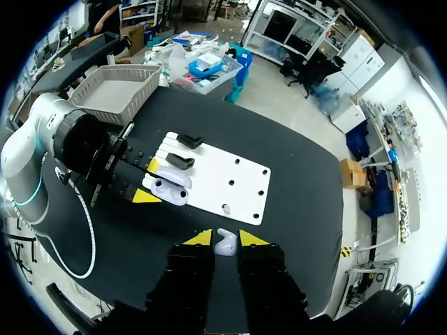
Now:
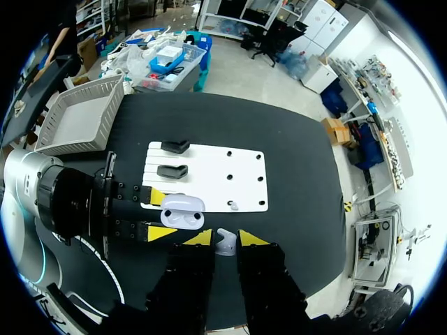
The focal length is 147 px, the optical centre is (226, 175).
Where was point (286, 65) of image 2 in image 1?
[319, 99]
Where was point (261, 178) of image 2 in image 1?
[262, 192]
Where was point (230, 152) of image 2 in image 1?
[238, 160]
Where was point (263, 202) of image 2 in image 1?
[257, 216]
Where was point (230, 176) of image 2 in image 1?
[232, 181]
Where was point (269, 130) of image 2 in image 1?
[282, 150]
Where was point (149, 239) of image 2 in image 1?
[134, 200]
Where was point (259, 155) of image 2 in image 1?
[265, 171]
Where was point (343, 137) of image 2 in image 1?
[359, 181]
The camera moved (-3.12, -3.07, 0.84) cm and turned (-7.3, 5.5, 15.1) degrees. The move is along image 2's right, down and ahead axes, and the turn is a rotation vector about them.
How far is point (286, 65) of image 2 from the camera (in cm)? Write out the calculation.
In image 1: (319, 99)
Lens distortion: too large to triangulate
Depth by eye ≈ 205.4 cm
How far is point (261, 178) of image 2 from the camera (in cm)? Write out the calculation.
In image 1: (262, 192)
Lens distortion: small
Corrected for the turn = (262, 192) rotated by (7.3, -5.5, -15.1) degrees = (248, 165)
Shift in x = 248 - 261 = -13 px
Pixels from centre = 248 - 226 = 22 px
Depth = (focal length · move right - pixels from centre · move ahead) / shift = (147 · (-3.12) - 22 · 0.84) / (-13) = (-458.64 - 18.48) / (-13) = -477.12 / (-13) = 36.7 cm
